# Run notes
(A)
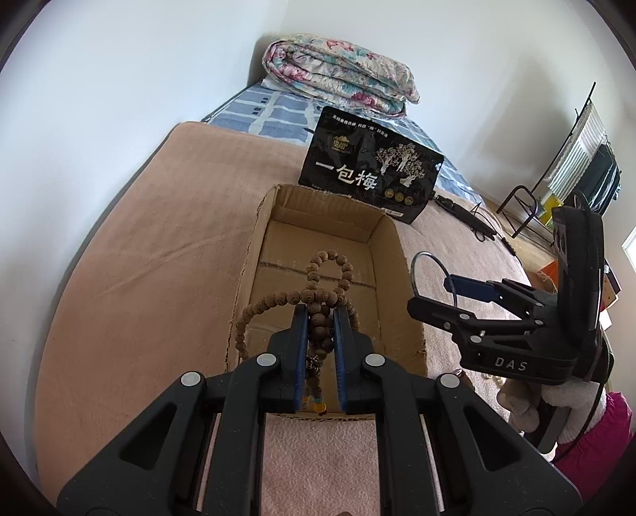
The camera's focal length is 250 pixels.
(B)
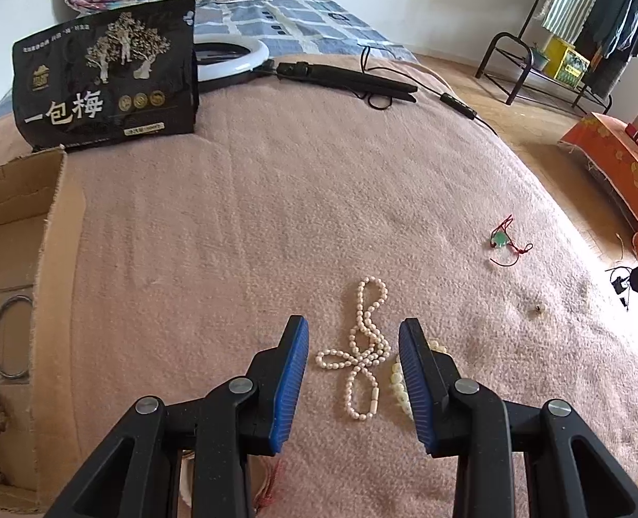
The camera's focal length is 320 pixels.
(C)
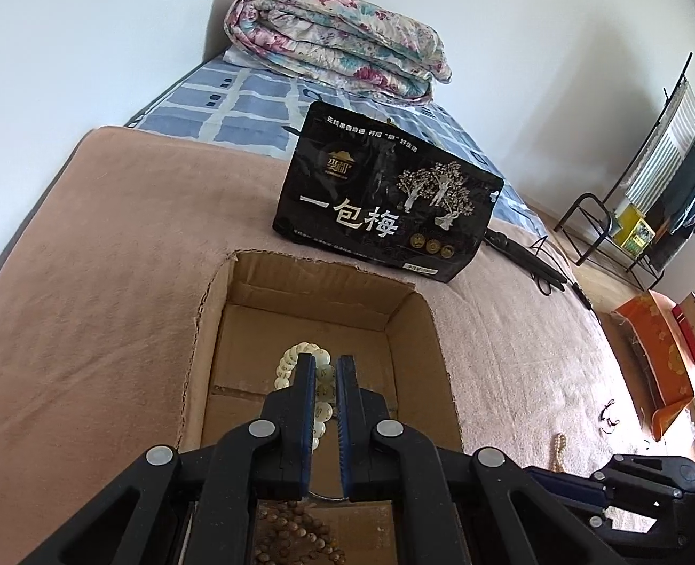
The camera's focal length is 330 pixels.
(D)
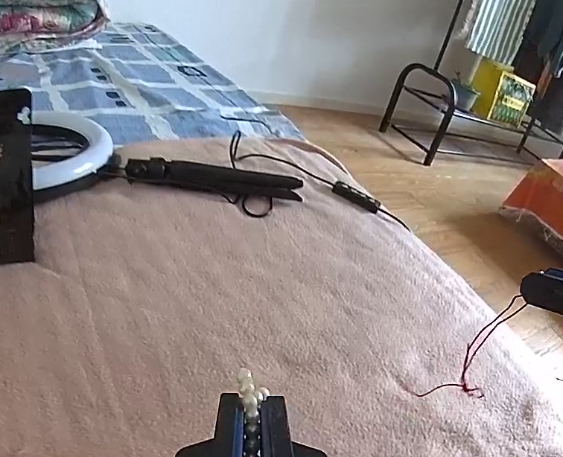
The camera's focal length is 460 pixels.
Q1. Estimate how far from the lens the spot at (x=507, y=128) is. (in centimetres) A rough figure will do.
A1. 219 cm or so.

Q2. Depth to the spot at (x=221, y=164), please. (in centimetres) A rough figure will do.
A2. Roughly 60 cm from the viewpoint.

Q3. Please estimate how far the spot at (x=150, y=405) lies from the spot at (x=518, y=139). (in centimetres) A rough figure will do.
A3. Approximately 322 cm.

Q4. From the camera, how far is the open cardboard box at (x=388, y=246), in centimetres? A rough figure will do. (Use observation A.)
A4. Roughly 32 cm from the viewpoint.

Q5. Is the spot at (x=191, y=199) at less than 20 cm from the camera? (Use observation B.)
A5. No.

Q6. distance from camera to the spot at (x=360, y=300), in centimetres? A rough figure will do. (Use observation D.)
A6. I'd say 44 cm.

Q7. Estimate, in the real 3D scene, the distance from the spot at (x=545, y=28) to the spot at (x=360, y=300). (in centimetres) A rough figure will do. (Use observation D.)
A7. Roughly 217 cm in a straight line.

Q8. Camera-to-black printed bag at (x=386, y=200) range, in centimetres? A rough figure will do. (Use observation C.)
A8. 34 cm, roughly.

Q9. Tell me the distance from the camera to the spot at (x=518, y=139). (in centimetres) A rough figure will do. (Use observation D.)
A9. It's about 287 cm away.

